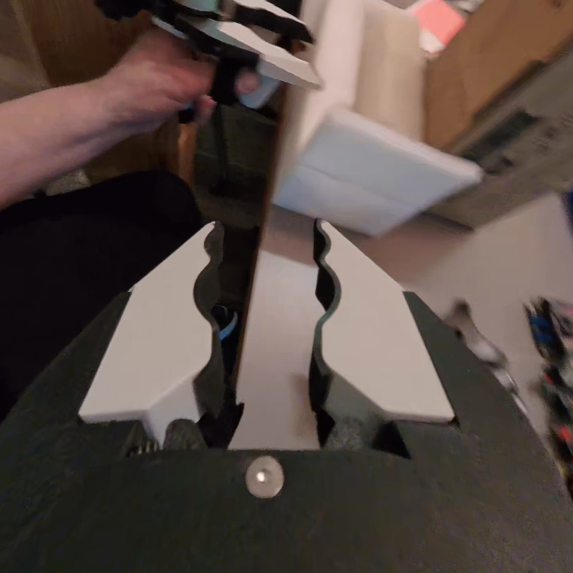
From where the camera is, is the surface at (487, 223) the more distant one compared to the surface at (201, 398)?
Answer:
yes
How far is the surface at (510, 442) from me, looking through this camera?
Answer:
around 2.5 inches
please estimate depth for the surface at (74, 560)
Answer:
around 1.7 inches
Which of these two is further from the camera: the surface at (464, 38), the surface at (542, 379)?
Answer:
the surface at (542, 379)
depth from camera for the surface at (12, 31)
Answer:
around 40.7 inches
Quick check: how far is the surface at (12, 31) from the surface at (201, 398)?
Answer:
around 66.7 inches
